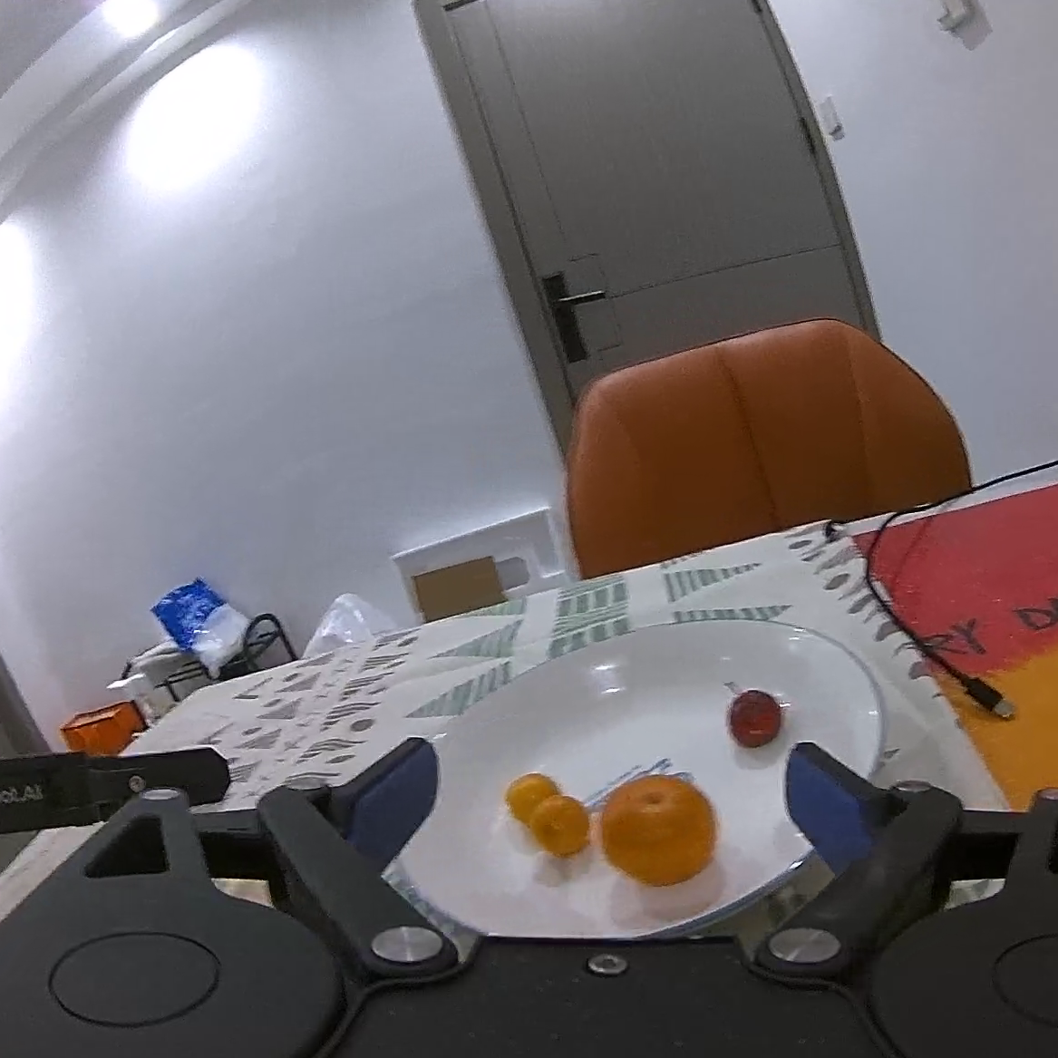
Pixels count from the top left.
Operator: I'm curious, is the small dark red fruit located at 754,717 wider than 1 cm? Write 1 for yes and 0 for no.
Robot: 1
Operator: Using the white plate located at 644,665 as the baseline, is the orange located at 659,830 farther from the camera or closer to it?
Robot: closer
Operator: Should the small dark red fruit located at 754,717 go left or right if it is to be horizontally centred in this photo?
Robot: left
